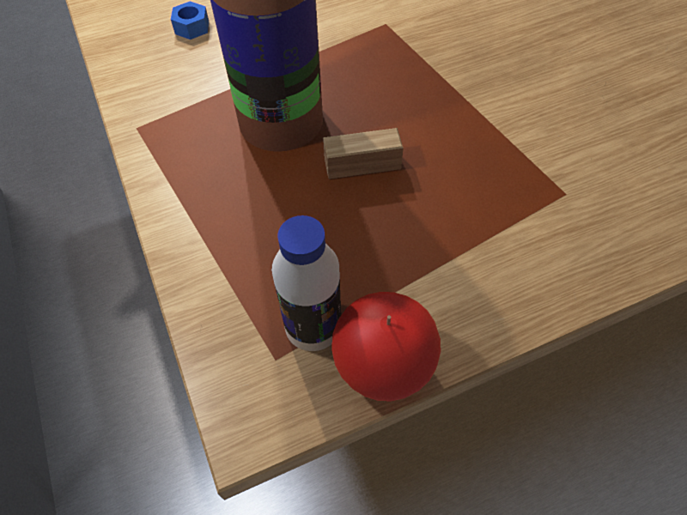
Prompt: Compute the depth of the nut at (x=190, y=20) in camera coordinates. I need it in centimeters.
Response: 67.4 cm

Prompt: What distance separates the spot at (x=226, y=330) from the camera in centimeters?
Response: 48.7 cm

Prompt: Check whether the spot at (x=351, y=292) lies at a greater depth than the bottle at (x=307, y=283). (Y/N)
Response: Y

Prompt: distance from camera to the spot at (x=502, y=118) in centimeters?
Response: 61.2 cm

